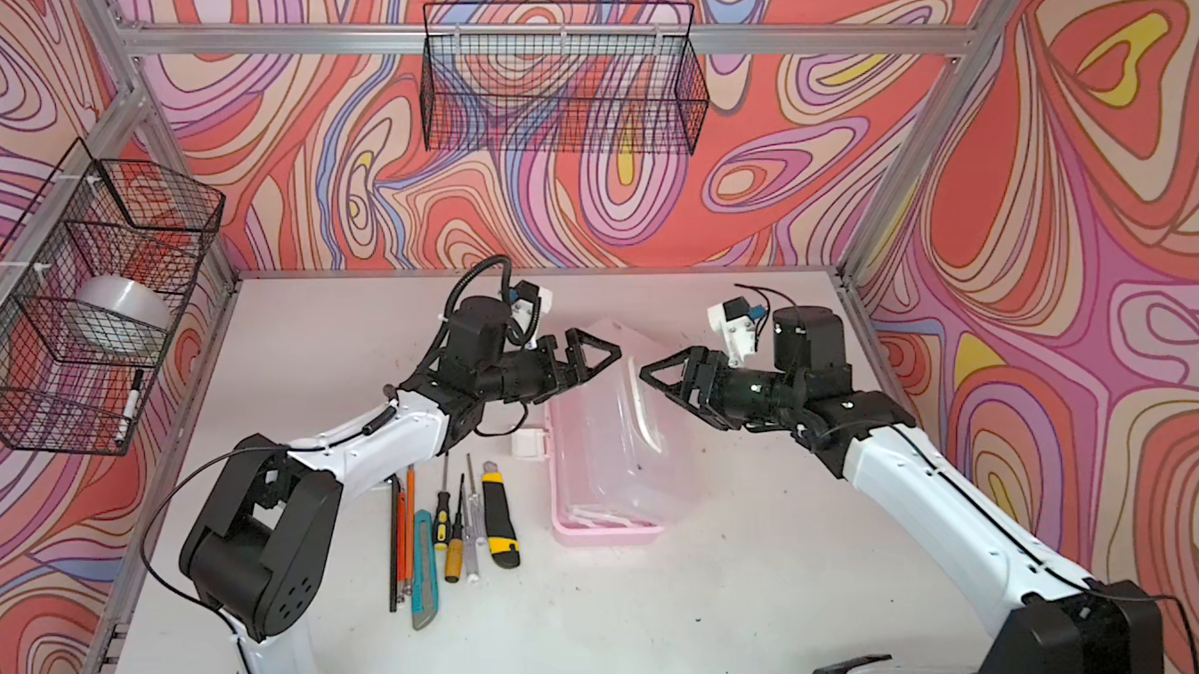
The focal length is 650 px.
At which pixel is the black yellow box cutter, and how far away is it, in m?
(505, 547), 0.887 m
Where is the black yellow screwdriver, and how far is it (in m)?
(441, 523), 0.897 m
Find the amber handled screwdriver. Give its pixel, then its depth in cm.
(454, 561), 86.6 cm
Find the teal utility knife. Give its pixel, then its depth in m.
(425, 599), 0.839 m
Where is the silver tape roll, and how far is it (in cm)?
(130, 296), 75.1 cm
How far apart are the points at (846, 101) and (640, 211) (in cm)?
36.5
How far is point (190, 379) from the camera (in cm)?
113.5
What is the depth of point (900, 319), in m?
1.132
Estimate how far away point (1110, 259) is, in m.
0.728
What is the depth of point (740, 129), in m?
1.055
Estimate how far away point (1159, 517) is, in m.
0.673
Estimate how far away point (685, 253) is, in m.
1.273
